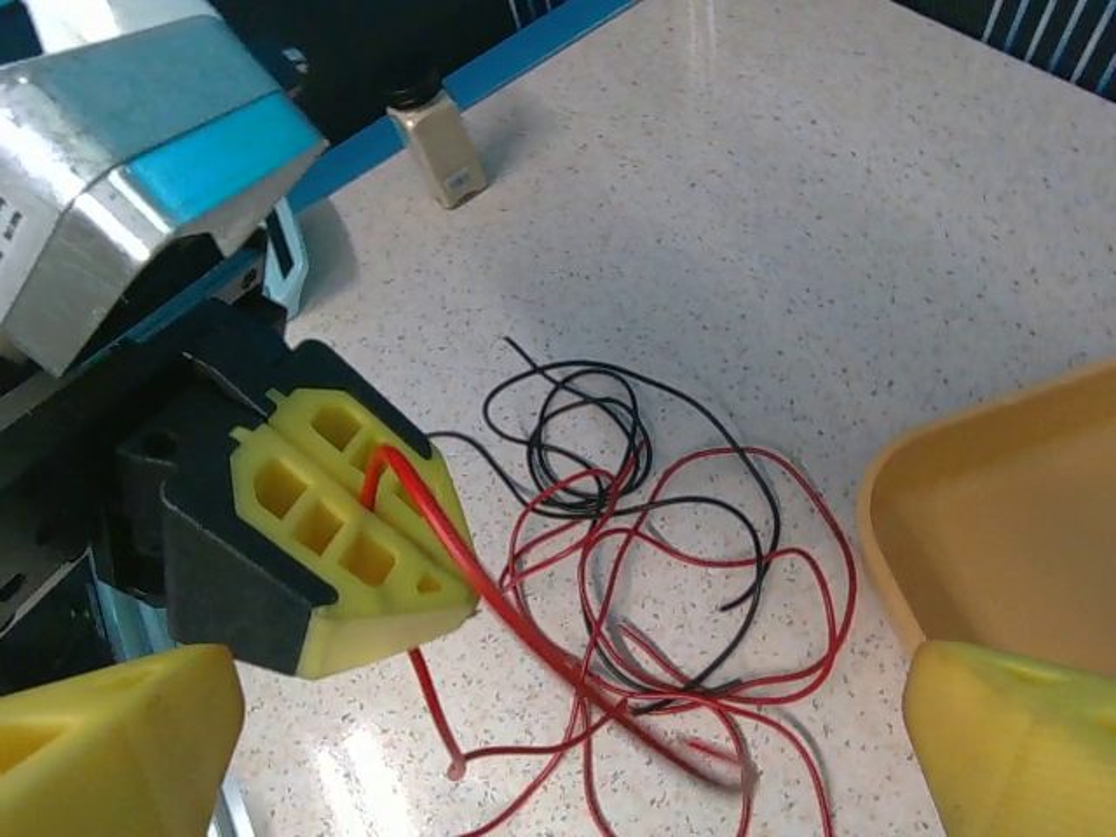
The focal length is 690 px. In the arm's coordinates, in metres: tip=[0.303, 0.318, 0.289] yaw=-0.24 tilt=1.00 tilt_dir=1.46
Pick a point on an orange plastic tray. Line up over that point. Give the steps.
Orange plastic tray: pixel (986, 515)
Where the gripper would land: (679, 782)
Offset right in the picture ≈ 0.168 m
Offset up in the picture ≈ 0.120 m
Picture right, in the arm's axes = (cos(yaw), sin(yaw)) = (cos(-0.24), sin(-0.24)) = (0.971, -0.238)
Picture up, in the arm's axes = (-sin(yaw), cos(yaw)) = (0.238, 0.971)
Move = offset right * picture right + offset up * picture up = 0.168 * (0.971, -0.238) + 0.120 * (0.238, 0.971) = (0.192, 0.077) m
New position = tip + move = (0.303, 0.318) + (0.192, 0.077) = (0.495, 0.395) m
Distance to move = sqrt(0.192^2 + 0.077^2) = 0.207 m
Lined up before the move (within 0.02 m)? 0.207 >= 0.02, so no
